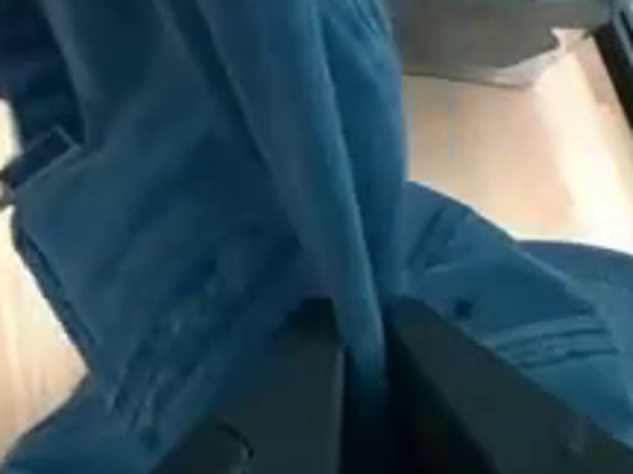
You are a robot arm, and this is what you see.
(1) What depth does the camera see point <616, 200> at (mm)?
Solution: Approx. 535 millimetres
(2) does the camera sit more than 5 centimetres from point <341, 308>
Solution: Yes
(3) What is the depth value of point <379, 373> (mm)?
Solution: Approx. 94 millimetres
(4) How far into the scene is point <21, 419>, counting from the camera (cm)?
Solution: Approx. 36.0 centimetres
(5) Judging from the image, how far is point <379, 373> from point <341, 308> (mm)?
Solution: Approx. 8 millimetres
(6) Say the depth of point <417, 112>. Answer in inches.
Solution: Approx. 19.8 inches
